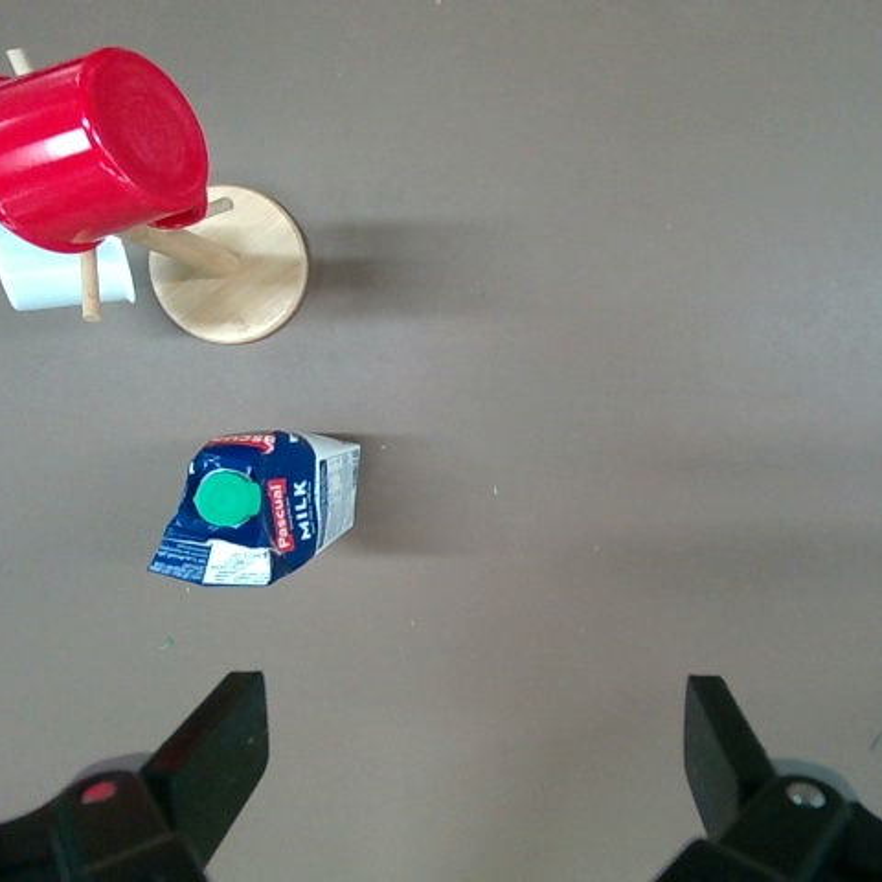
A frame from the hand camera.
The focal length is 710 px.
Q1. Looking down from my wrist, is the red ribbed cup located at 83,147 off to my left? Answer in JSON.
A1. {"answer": true}

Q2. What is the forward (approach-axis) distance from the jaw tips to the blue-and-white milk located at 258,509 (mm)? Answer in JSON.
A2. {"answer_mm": 240}

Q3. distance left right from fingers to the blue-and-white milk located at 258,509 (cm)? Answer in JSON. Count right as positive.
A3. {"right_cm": -13.9}

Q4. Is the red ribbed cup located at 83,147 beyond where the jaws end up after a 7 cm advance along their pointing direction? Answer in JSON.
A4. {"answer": true}

